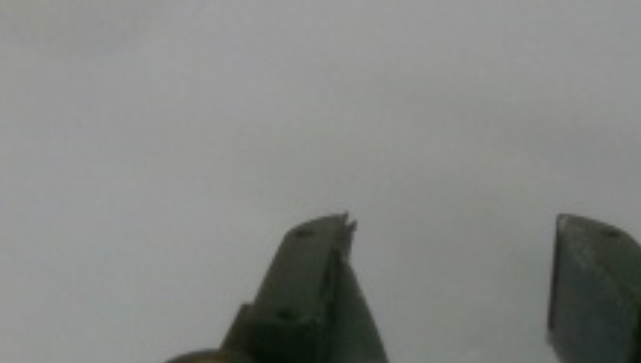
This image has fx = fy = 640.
For the spot at pixel (229,100) versus the spot at pixel (452,232), closer to the camera is the spot at pixel (452,232).
From the lens, the spot at pixel (355,103) is about 19.6 centimeters away.
Seen from the camera, the spot at pixel (185,203) lies at a depth of 18.7 centimeters.
Between the spot at pixel (607,156) and the spot at pixel (80,80), the one that comes first in depth is the spot at pixel (607,156).
The spot at pixel (147,106) sits 20.7 centimeters from the camera.
The spot at pixel (607,156) and the spot at pixel (147,106) sit about 13.9 centimeters from each other.
